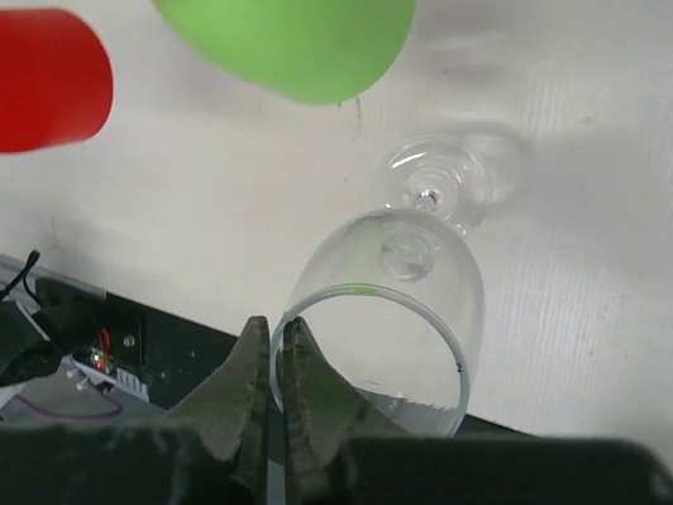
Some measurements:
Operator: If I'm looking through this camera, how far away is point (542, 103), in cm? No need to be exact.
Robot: Point (542, 103) sits about 37 centimeters away.
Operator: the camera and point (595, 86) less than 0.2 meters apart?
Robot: No
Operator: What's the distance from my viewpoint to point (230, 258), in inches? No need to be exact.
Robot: Maybe 21 inches.
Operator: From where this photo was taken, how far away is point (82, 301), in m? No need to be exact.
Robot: Point (82, 301) sits about 0.64 meters away.
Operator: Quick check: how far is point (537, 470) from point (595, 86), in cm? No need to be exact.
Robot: 38 centimeters
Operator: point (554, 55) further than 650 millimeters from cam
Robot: No
